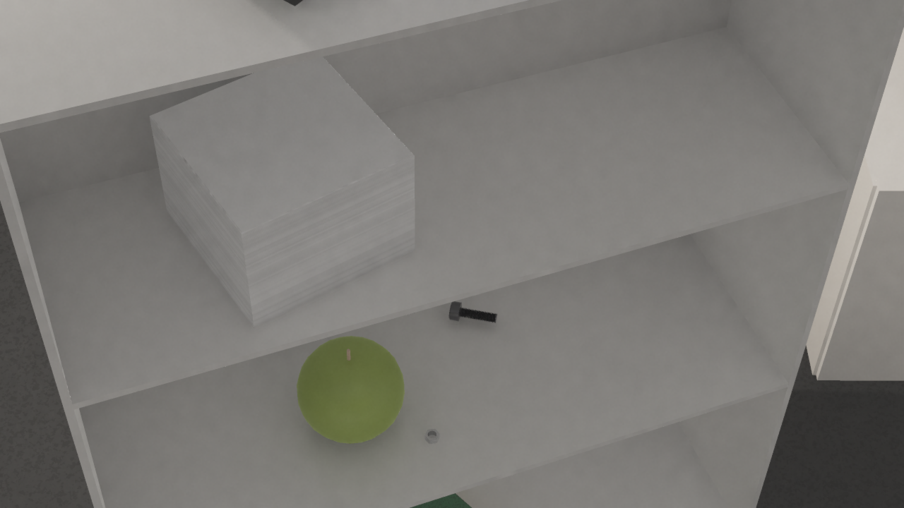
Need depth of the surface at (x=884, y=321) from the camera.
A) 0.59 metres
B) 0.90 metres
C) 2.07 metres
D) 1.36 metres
D) 1.36 metres
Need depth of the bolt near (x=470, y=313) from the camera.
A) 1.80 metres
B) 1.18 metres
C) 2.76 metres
B) 1.18 metres
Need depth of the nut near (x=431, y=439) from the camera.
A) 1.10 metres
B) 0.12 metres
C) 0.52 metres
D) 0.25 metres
A) 1.10 metres
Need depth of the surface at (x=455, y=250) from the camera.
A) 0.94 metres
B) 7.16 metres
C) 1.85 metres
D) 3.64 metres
A) 0.94 metres
